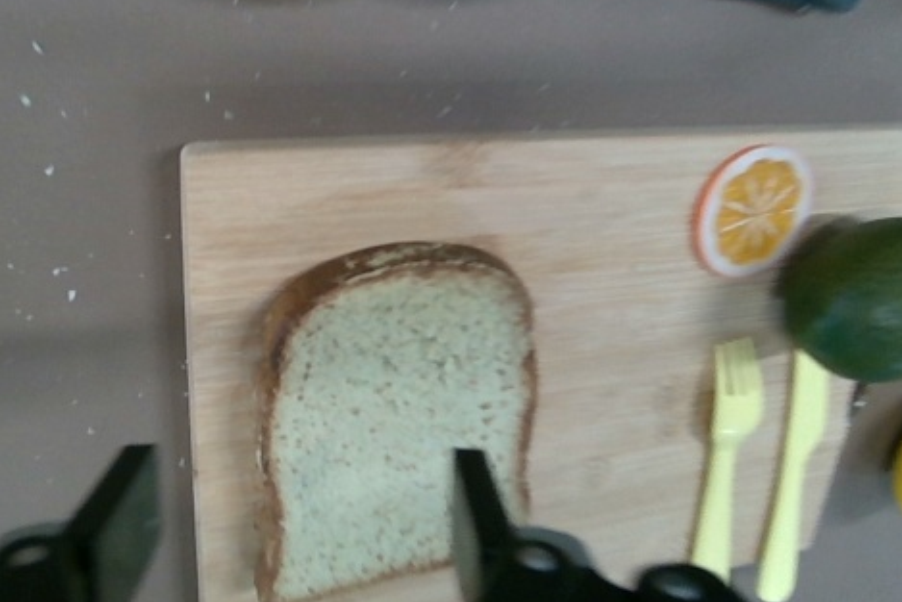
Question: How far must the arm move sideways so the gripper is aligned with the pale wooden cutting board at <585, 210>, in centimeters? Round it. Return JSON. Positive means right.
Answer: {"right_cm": 10}

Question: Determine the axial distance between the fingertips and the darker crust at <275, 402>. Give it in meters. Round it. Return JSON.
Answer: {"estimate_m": 0.10}

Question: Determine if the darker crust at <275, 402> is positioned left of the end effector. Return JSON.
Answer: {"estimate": true}

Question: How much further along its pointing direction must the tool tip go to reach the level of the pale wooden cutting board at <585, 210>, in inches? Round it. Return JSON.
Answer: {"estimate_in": 5}

